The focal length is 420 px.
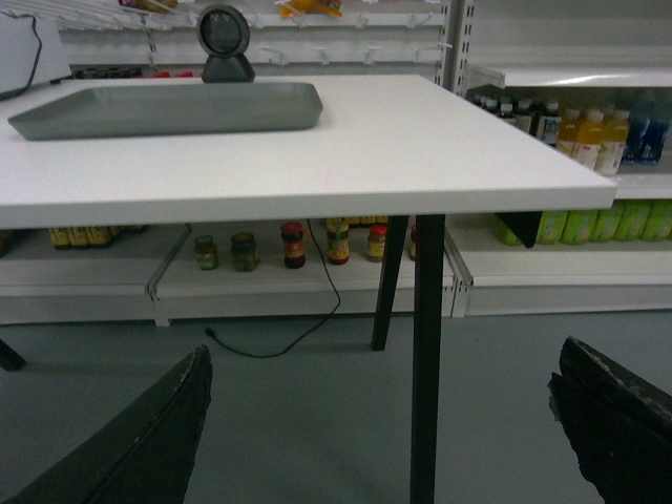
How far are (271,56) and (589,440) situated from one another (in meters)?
1.413

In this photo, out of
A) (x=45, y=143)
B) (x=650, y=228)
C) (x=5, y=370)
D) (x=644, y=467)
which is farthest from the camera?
(x=650, y=228)

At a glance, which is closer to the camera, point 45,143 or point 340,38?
point 45,143

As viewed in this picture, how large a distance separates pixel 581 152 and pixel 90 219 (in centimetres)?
128.2

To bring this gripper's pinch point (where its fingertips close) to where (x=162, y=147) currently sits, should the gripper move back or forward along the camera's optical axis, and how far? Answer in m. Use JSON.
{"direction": "forward", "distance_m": 0.343}

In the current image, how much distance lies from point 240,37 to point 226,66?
59mm

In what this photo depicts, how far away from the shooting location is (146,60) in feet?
4.237

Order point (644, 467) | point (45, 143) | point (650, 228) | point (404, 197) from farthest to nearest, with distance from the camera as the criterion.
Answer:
1. point (650, 228)
2. point (45, 143)
3. point (404, 197)
4. point (644, 467)

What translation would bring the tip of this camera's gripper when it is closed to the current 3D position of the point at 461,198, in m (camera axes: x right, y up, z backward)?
(0.087, 0.073, -0.245)

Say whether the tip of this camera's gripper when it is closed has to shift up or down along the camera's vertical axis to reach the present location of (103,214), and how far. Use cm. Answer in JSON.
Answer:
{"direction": "up", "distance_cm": 5.8}

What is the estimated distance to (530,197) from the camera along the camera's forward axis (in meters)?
0.350

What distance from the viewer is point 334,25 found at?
126.3cm

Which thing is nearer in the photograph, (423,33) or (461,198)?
(461,198)

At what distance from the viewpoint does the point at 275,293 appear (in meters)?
1.266

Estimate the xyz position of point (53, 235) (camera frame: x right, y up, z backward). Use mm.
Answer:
(-961, 77, -1375)

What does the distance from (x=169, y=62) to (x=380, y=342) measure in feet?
3.524

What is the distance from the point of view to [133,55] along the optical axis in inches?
50.50

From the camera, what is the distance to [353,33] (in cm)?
127.9

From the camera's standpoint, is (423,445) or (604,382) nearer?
(604,382)

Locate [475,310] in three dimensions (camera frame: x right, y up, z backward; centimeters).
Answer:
(42.2, -16.5, -135.3)

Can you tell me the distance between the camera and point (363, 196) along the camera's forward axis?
33.8 centimetres

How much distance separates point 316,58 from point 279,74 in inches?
4.98

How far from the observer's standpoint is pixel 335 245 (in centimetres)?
128.9

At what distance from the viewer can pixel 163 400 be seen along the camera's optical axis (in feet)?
0.256

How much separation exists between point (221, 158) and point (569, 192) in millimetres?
319

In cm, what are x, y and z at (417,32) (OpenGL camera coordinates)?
(22.5, 70.2, -128.9)

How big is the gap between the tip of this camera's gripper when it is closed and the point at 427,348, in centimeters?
57.6
